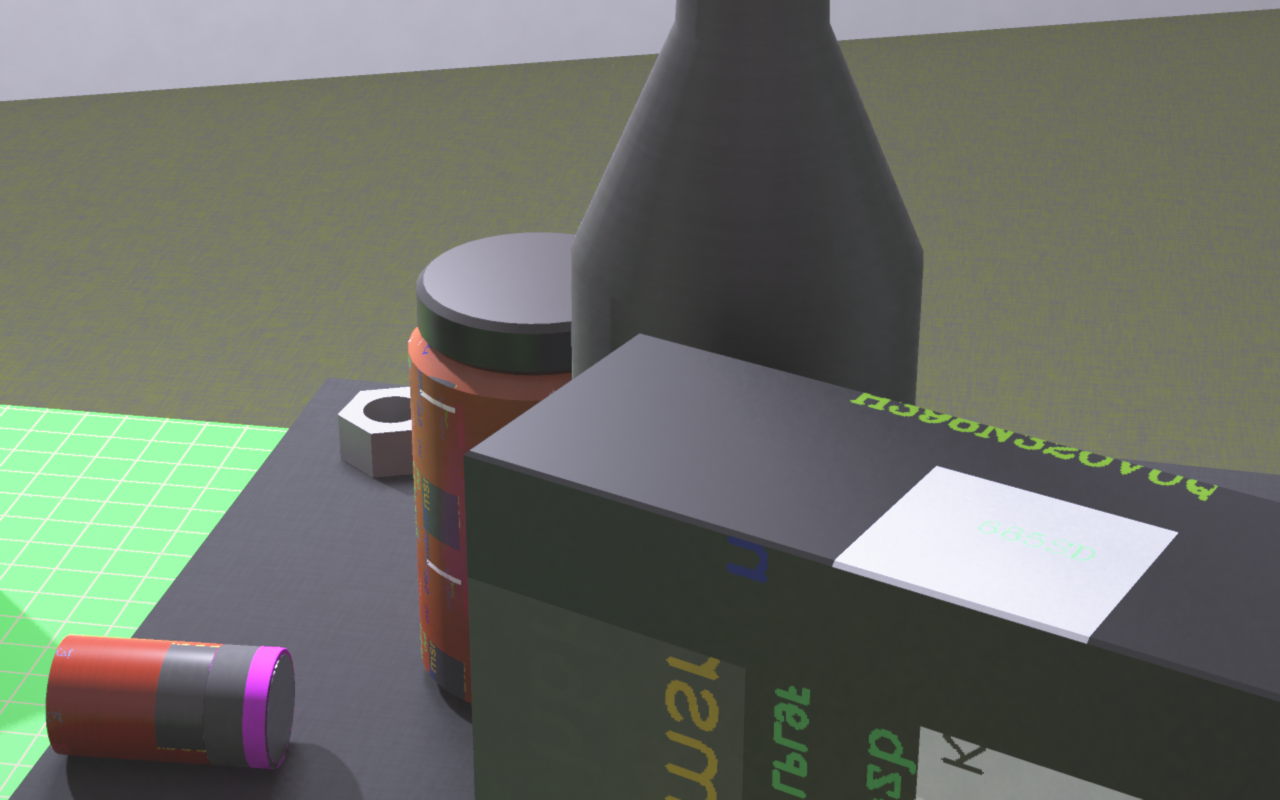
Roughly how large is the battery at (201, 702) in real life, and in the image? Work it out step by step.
Physical span ≈ 6.7 cm
Edge pixels: (46, 692), (293, 709)
Apparent span = sqrt((293 - 46)^2 + (709 - 692)^2) = 248 px
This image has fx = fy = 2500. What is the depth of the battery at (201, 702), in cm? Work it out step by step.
Distance from the camera = focal length * physical span / apparent span = 2500 * 6.7 / 248 = 67.5 cm
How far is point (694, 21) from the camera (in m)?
0.505
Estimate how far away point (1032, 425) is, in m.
2.876
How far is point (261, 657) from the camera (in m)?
0.675
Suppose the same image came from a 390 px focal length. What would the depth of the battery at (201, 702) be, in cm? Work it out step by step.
Distance from the camera = focal length * physical span / apparent span = 390 * 6.7 / 248 = 10.5 cm
